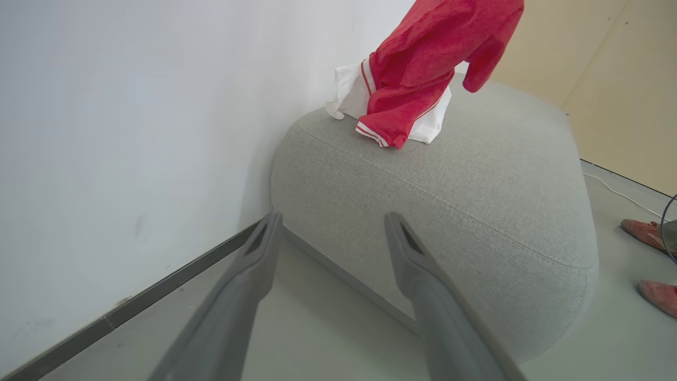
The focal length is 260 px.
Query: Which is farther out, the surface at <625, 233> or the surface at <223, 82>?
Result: The surface at <625, 233> lies farther out.
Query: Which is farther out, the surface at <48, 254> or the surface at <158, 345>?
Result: The surface at <158, 345> lies farther out.
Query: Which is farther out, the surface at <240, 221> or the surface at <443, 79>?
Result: The surface at <240, 221> lies farther out.
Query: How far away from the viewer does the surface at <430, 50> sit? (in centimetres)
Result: It's 35.4 cm away.
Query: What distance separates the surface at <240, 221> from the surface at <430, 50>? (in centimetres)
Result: ~52.7 cm
